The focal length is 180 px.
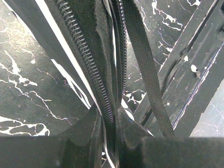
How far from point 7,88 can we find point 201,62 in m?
0.361

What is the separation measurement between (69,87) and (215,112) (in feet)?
1.109

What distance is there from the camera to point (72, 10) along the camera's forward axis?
2.89 inches

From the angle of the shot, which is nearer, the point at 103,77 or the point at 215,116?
the point at 103,77

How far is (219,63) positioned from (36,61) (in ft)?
1.203

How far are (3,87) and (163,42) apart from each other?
27.3 cm

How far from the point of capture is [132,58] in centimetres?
31.6

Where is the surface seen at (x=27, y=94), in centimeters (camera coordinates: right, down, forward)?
(-12.7, 1.6, 26.8)

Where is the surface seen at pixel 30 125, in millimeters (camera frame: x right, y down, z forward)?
(-128, 65, 279)

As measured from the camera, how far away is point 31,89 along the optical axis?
269 millimetres

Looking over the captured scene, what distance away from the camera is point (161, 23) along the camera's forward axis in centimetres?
32.2

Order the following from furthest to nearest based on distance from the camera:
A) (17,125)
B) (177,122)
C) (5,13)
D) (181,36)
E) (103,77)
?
(177,122), (181,36), (17,125), (5,13), (103,77)

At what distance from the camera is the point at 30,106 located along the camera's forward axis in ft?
0.896

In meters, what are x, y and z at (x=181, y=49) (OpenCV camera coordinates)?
(0.138, -0.069, 0.354)

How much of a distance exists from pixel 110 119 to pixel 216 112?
0.399 metres

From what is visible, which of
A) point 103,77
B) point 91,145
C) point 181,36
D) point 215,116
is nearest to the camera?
point 91,145

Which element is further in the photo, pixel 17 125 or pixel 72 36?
pixel 17 125

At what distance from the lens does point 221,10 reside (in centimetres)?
36.4

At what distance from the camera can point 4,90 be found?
256 millimetres

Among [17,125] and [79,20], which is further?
[17,125]

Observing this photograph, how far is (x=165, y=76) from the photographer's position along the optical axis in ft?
1.165

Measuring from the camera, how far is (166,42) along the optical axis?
0.333 metres

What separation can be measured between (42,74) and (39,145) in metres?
0.256
